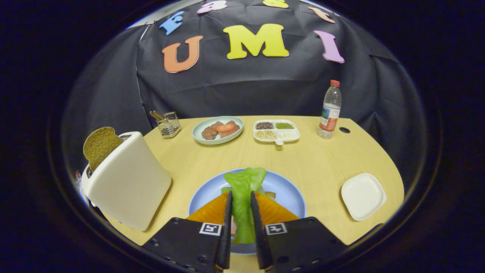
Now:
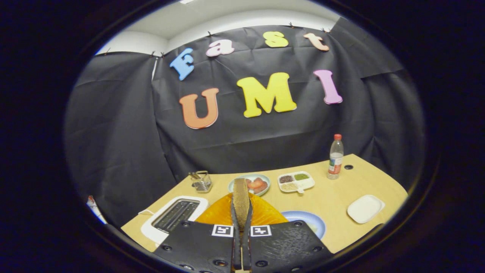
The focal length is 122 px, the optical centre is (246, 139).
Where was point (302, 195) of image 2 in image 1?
[281, 149]
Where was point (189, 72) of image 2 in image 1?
[176, 28]
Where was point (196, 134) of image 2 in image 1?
[174, 78]
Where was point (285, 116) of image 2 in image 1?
[274, 62]
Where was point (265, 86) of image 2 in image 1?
[254, 33]
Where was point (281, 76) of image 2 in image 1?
[275, 27]
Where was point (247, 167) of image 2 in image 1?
[225, 111]
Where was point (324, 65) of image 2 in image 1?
[327, 30]
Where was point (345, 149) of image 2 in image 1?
[342, 110]
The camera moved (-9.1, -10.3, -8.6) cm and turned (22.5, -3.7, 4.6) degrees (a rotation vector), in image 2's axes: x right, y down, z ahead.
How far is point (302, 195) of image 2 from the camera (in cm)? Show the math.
In image 1: (281, 149)
Lens distortion: too large to triangulate
Depth by eye ≈ 40.1 cm
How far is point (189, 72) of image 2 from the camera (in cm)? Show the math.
In image 1: (176, 28)
Lens distortion: too large to triangulate
Depth by eye ≈ 78.2 cm
